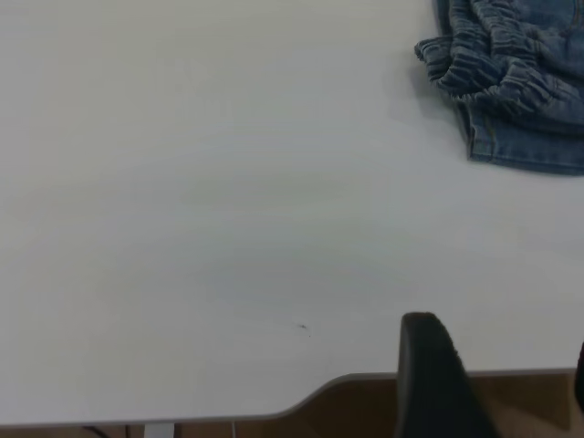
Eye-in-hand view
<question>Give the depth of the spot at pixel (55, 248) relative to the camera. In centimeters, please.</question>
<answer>37.0 centimeters</answer>
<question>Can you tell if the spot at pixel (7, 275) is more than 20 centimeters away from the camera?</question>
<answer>yes</answer>
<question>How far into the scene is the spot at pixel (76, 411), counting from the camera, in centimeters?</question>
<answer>31.9 centimeters</answer>
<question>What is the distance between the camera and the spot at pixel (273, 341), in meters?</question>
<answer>0.349 meters</answer>
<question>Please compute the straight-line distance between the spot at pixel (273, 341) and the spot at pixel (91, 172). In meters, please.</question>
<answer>0.179 meters</answer>
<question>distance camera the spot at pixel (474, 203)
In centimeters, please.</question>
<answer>39.3 centimeters</answer>
